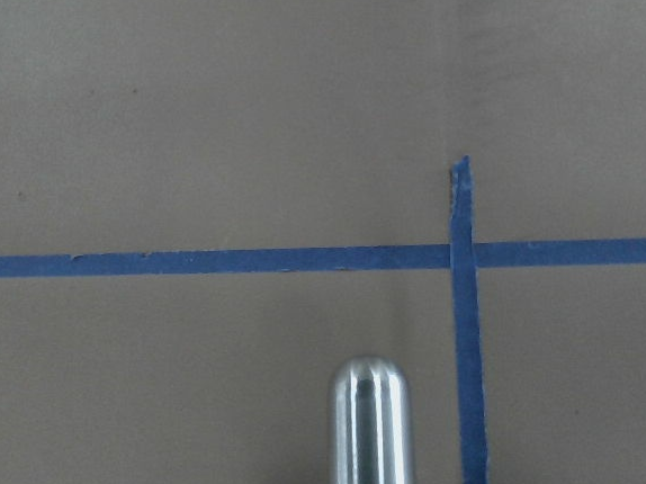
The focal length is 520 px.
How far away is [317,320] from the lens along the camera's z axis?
0.211 metres

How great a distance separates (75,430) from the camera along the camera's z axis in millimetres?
217

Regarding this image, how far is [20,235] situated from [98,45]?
3.80 inches

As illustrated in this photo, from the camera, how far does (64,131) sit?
0.247 meters

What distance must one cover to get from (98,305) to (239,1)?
0.498 feet

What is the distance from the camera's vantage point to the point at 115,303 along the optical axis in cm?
22.5

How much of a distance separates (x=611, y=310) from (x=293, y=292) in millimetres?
123

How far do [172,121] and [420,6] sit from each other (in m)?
0.122

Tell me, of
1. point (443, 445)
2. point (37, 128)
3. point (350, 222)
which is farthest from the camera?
point (37, 128)

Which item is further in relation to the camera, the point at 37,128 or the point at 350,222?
the point at 37,128

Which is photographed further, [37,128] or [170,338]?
[37,128]

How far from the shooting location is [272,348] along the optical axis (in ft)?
0.691

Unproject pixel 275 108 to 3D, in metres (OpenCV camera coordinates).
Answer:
(-0.021, -0.059, 0.232)

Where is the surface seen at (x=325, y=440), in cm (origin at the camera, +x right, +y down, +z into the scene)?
(0.1, 7.6, 20.0)

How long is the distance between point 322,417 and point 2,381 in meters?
0.139

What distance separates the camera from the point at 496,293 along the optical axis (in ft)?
0.664

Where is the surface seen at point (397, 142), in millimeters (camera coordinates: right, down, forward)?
(32, -42, 221)

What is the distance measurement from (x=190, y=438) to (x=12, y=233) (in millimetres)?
124

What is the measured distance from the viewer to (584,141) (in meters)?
0.209

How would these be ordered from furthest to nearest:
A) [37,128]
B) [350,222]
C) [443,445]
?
[37,128] → [350,222] → [443,445]

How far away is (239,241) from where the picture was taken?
0.223 m

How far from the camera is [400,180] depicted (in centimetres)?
21.7
